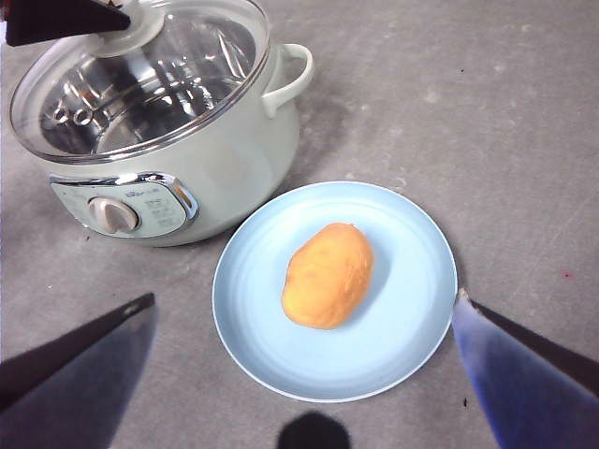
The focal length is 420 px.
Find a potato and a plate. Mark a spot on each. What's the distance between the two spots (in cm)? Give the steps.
Potato: at (329, 270), depth ~ 31.1 cm
Plate: at (350, 362), depth ~ 32.4 cm
Offset across the image ~ 7.4 cm
Depth offset = 32.4 - 31.1 = 1.3 cm
Distance = sqrt(offset across the image**2 + depth offset**2) = sqrt(7.4**2 + 1.3**2) = 7.5 cm
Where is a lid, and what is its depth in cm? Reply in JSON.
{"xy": [107, 97], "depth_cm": 46.0}
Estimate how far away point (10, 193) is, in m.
0.52
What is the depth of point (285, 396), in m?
0.32
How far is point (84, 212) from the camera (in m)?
0.35
